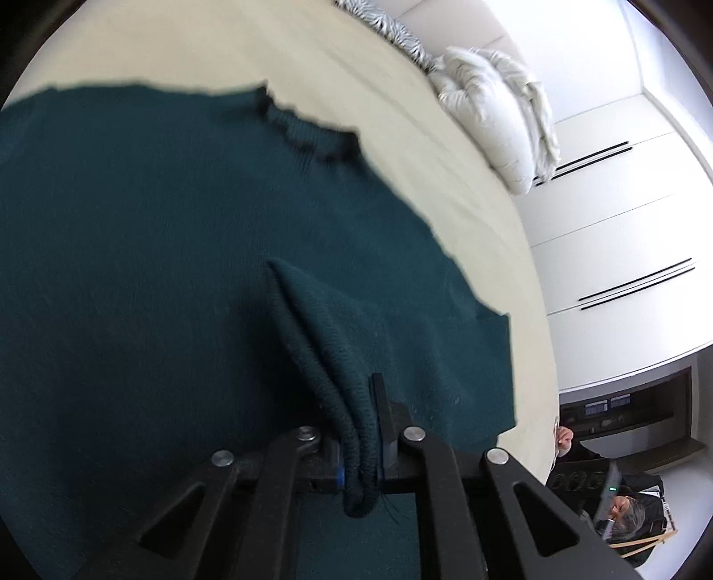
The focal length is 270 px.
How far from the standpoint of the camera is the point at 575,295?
4.106ft

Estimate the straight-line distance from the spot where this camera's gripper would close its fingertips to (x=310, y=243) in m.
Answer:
0.086

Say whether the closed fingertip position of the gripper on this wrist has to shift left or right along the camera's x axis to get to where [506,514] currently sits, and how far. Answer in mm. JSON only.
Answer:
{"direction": "right", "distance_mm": 35}

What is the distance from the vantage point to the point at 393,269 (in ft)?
0.707

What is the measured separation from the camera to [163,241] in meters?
0.103

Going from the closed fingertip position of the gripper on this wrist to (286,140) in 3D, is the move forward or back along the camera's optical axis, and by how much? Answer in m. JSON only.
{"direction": "forward", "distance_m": 0.039}

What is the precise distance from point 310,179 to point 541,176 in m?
1.274

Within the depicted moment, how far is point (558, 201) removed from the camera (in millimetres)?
1342

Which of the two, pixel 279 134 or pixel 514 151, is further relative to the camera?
pixel 514 151

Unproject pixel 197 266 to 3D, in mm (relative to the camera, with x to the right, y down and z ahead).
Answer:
(-75, -18, 112)

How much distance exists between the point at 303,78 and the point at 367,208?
173 mm

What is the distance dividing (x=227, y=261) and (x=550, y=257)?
1825 mm

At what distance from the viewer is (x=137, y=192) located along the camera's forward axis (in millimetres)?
97

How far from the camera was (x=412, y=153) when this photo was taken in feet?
1.064

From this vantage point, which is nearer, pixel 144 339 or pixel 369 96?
pixel 144 339

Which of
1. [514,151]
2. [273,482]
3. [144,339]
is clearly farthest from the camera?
[514,151]

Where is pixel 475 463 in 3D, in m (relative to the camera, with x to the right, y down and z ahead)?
(0.035, 0.047, 0.065)

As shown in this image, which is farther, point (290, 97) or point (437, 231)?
point (437, 231)

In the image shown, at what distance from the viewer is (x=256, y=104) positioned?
0.153 m

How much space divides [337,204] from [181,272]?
0.404ft

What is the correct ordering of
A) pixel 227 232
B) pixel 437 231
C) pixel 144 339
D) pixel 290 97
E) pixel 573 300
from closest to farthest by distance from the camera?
pixel 144 339
pixel 227 232
pixel 290 97
pixel 437 231
pixel 573 300

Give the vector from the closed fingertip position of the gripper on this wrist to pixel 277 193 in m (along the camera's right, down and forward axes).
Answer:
(-0.049, -0.105, 0.026)

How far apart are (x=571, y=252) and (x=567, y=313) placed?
15.07 inches

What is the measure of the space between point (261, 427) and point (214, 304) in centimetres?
6.0

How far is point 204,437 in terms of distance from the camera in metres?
0.090

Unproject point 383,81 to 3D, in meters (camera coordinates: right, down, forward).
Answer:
(0.049, -0.412, 0.376)

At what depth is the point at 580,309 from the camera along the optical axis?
1.221m
